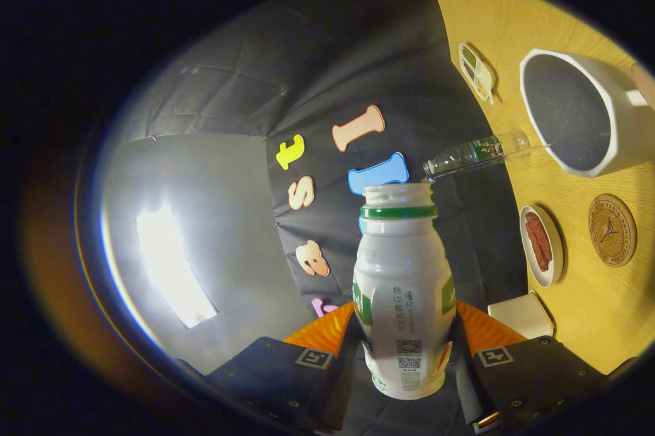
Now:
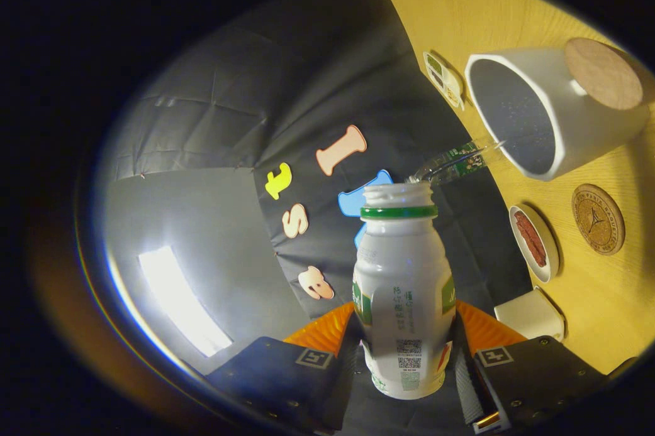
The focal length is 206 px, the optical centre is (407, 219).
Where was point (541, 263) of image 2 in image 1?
[543, 267]
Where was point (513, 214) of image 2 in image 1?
[524, 215]
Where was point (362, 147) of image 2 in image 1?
[380, 128]
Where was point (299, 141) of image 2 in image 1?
[316, 114]
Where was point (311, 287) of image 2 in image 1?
[307, 262]
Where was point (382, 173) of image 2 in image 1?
[397, 155]
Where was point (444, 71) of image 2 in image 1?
[478, 64]
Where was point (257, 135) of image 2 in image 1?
[275, 105]
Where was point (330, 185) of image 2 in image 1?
[341, 161]
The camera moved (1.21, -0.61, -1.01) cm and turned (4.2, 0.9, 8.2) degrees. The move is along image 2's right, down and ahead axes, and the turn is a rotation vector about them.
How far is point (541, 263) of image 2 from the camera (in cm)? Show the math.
In image 1: (543, 267)
Lens distortion: too large to triangulate
Depth by eye ≈ 34.5 cm
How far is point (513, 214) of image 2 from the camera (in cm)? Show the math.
In image 1: (524, 215)
Lens distortion: too large to triangulate
Depth by eye ≈ 40.8 cm
